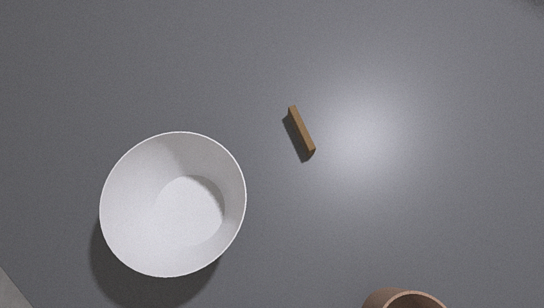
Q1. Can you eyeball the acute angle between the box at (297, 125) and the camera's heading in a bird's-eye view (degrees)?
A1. 22

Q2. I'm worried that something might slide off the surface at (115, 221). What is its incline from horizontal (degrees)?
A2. 69

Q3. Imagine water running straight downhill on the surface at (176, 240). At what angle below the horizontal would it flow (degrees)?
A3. 1

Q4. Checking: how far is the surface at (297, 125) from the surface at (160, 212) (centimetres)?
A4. 21

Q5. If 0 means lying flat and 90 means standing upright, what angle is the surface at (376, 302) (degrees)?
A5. 89

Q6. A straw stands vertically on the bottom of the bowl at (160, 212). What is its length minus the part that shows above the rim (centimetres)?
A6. 7

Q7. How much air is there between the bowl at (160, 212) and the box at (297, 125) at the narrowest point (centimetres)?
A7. 10

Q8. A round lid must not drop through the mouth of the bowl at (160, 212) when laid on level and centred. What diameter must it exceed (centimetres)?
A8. 15

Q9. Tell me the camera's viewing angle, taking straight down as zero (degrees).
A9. 19

